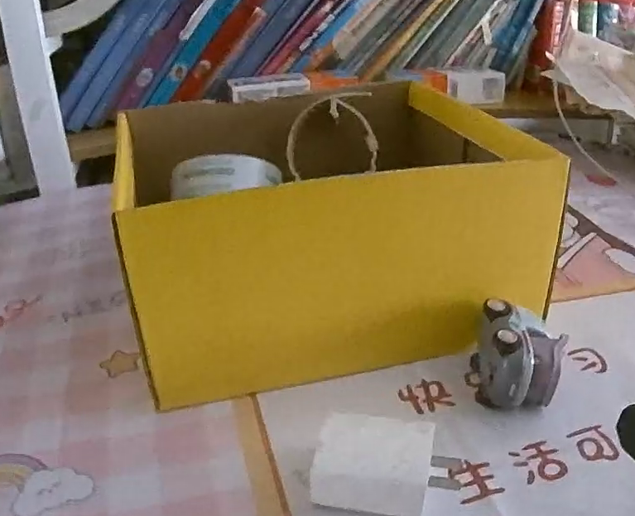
nearer the camera? pixel (212, 40) or the white plug adapter at (372, 466)
the white plug adapter at (372, 466)
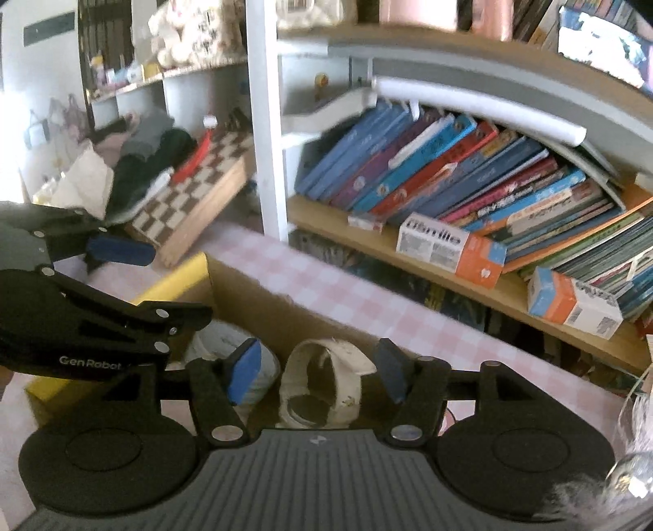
nearer the camera? the white upright post at (265, 122) or the box at (261, 302)
the box
